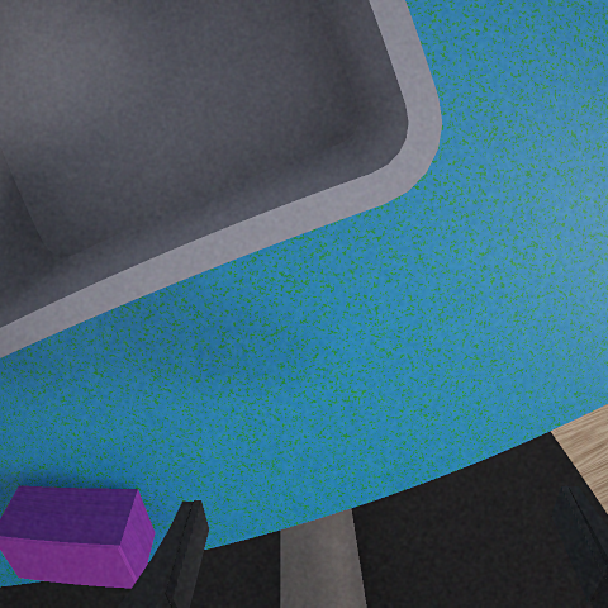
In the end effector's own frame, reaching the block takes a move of 12.0 centimeters to the left, 5.2 centimeters down and 2.6 centimeters forward.
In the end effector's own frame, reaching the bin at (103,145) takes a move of 8.8 centimeters to the left, 9.3 centimeters up and 5.8 centimeters forward.
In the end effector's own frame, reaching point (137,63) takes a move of 7.5 centimeters to the left, 11.8 centimeters up and 5.9 centimeters forward.
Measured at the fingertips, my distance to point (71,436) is 14.0 centimeters.
